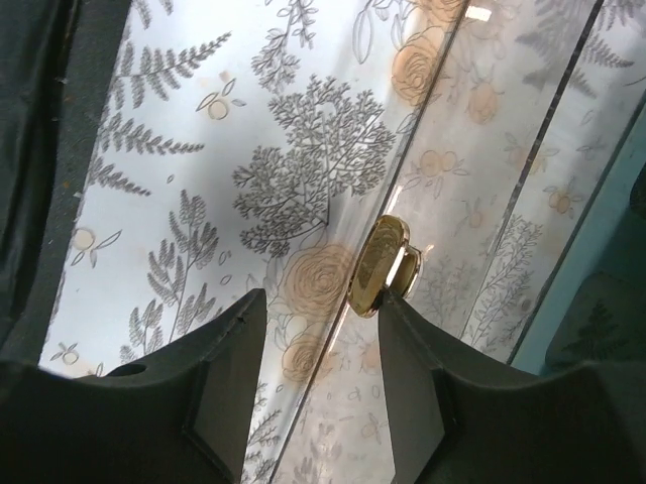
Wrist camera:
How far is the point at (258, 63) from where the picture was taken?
15.4 centimetres

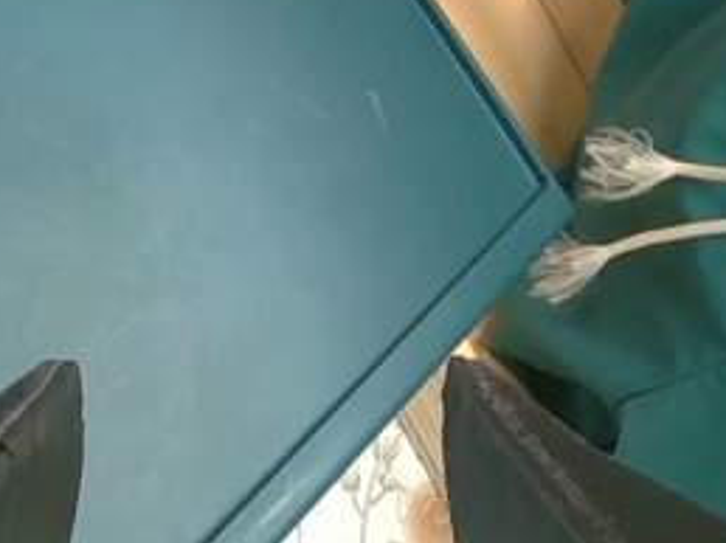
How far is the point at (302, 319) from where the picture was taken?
30.2 centimetres

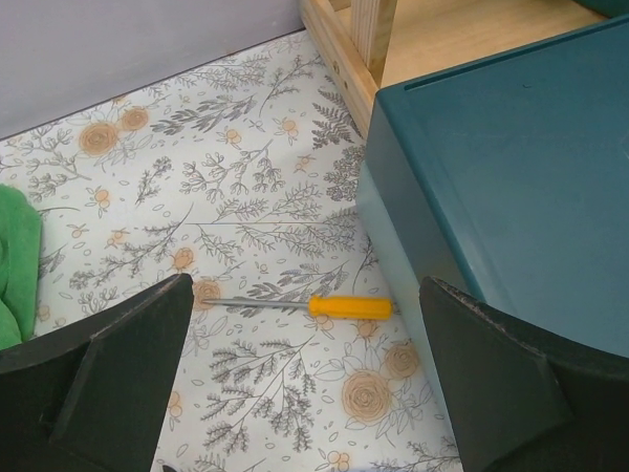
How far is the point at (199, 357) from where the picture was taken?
33.9 centimetres

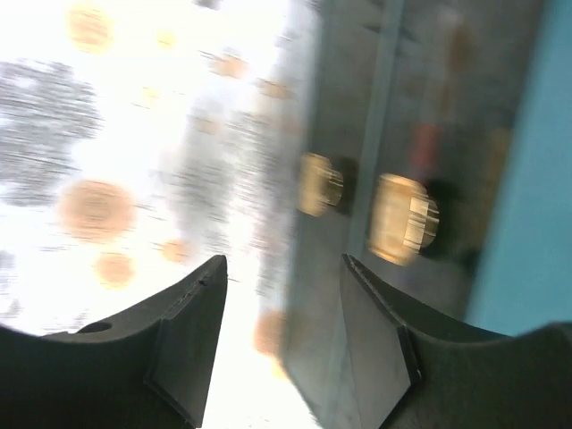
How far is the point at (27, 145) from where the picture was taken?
19.5 centimetres

